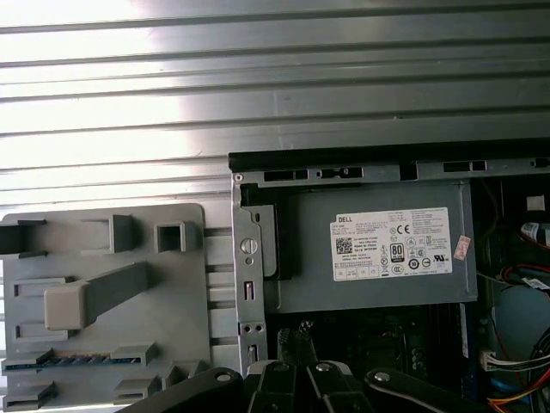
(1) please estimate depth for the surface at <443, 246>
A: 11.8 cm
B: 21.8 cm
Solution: B: 21.8 cm
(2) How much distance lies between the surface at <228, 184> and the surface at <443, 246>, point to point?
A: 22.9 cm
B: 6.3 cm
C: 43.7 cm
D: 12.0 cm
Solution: A: 22.9 cm
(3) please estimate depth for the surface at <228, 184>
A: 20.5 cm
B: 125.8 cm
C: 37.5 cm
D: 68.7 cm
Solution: C: 37.5 cm
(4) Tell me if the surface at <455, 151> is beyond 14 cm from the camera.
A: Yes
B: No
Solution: A: Yes
